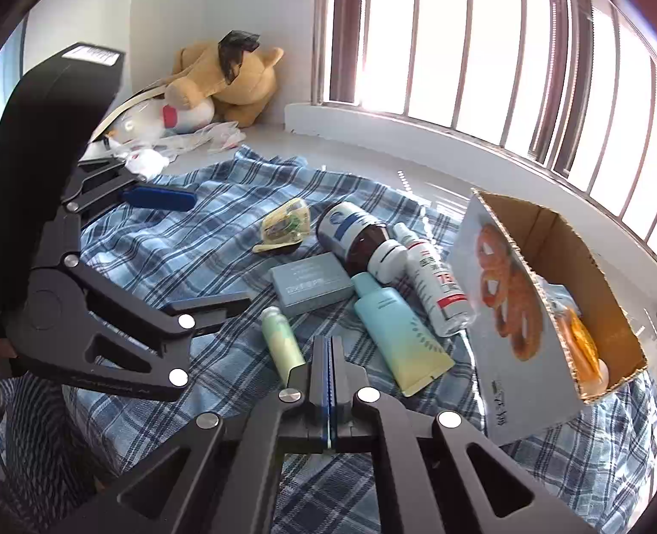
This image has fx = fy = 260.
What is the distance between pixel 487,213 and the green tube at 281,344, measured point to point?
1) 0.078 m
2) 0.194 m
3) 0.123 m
2) 0.194 m
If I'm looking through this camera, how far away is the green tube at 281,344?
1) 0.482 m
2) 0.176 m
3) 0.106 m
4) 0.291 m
2) 0.176 m
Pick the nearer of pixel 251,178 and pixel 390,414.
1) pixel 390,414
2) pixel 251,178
1) pixel 390,414
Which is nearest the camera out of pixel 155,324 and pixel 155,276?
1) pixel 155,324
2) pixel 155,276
1) pixel 155,324
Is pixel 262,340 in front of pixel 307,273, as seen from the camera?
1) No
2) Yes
2) Yes
